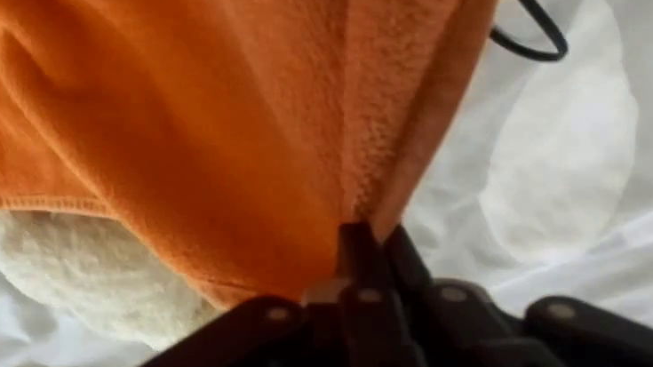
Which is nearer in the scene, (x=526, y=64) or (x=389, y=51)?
(x=389, y=51)

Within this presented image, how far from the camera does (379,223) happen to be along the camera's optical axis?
0.163m

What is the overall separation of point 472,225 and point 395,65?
29.6 centimetres

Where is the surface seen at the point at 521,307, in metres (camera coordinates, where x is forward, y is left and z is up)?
(0.500, -0.142, -0.092)

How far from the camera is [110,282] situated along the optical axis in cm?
31.9

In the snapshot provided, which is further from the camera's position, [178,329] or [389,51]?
[178,329]

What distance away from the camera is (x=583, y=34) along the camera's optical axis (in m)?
0.342

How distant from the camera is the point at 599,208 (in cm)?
43.2

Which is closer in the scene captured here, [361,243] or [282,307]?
[282,307]

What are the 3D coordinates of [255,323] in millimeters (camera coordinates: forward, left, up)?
(115, 13, -25)

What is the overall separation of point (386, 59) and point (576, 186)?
0.994ft

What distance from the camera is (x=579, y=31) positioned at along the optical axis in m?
0.341

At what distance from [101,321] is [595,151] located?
0.301 metres

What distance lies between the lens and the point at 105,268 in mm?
313

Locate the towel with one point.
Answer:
(173, 70)

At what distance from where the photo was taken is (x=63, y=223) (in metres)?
0.313

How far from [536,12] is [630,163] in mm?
135

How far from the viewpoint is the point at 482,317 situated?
0.124 metres
